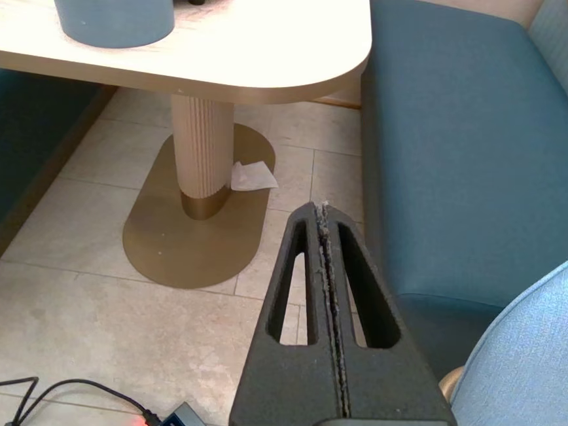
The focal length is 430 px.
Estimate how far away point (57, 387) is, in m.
0.893
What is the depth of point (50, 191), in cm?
124.7
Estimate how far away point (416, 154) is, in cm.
84.7
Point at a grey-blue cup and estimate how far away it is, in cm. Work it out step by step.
Pixel: (105, 23)
Endpoints: (61, 23), (173, 23)
Apparent size = 173 - 61 = 112 px
Real size ≈ 11.3 cm
Distance from the camera = focal length * real size / apparent size = 430 * 11.3 / 112 = 43.4 cm
